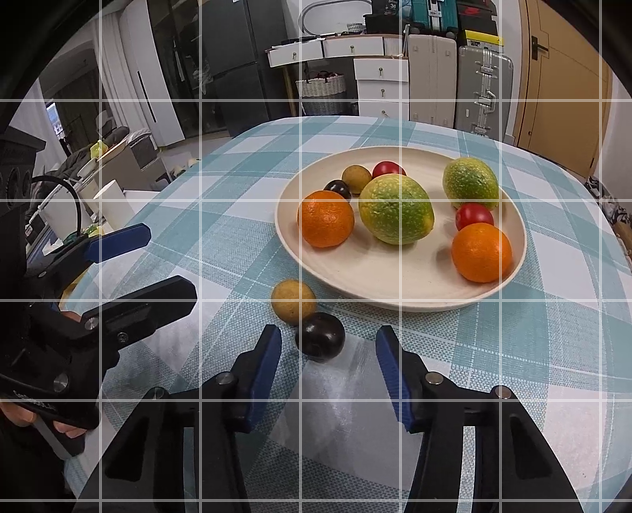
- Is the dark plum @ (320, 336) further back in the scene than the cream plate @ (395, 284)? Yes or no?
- no
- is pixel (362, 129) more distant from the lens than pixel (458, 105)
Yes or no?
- no
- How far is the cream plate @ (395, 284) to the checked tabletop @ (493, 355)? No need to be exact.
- The cream plate @ (395, 284) and the checked tabletop @ (493, 355) are 80 millimetres apart.
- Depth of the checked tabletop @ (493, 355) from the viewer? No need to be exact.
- Seen from the camera, the checked tabletop @ (493, 355) lies at a depth of 114 millimetres.
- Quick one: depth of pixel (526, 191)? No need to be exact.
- Relative to the camera, pixel (526, 191) sits at a depth of 214 millimetres.
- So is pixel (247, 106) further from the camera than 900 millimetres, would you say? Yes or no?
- yes
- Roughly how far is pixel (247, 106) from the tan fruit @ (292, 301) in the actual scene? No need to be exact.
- Pixel (247, 106) and the tan fruit @ (292, 301) sit about 2098 millimetres from each other.
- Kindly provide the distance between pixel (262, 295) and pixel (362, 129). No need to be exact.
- Pixel (262, 295) and pixel (362, 129) sit about 336 millimetres from each other.
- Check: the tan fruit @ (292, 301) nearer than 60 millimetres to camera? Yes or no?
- no
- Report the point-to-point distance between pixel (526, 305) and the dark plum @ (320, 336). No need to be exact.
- distance from pixel (526, 305) to the dark plum @ (320, 336) is roughly 147 millimetres
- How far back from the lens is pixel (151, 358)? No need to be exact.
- Pixel (151, 358) has a depth from the camera of 137 millimetres.
